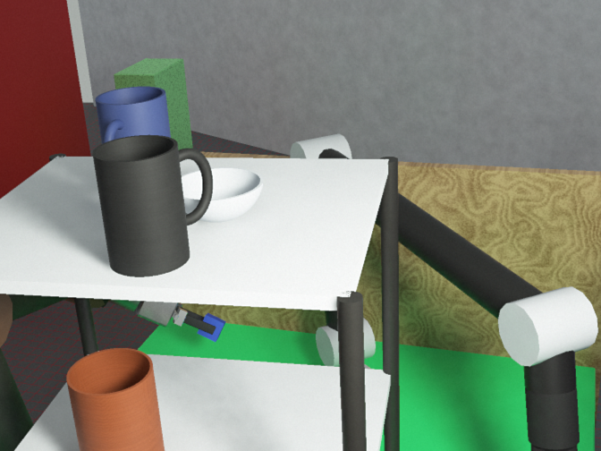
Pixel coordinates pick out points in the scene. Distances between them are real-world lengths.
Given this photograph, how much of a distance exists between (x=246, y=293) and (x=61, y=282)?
160mm

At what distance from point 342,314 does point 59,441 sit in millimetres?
455

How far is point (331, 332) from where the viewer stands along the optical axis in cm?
143.8

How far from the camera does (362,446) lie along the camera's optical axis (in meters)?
0.704

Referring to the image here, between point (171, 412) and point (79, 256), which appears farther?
point (171, 412)

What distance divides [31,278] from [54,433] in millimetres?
318

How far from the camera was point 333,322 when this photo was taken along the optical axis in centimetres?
144.0

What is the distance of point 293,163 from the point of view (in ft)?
3.110

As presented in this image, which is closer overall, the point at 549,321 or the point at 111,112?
the point at 111,112

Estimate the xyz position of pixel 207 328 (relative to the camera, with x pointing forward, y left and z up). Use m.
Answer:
(1.480, 0.160, -0.179)

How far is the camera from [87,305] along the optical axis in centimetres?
109.1

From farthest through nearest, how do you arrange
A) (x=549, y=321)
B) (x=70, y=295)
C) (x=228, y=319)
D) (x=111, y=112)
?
(x=228, y=319)
(x=549, y=321)
(x=111, y=112)
(x=70, y=295)

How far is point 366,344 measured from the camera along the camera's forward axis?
1447mm

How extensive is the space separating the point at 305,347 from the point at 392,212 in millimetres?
738

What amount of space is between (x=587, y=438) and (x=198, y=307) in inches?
30.74

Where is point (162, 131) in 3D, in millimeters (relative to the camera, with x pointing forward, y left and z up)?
(853, 138, 94)

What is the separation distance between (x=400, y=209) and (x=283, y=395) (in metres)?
0.320

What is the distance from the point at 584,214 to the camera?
4.709 ft

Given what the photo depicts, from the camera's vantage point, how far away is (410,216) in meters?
1.160

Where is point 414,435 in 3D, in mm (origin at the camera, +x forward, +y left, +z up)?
(1386, -183, -337)

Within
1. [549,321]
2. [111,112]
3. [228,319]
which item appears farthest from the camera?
[228,319]

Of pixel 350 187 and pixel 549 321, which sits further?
pixel 549 321

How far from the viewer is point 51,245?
30.52 inches
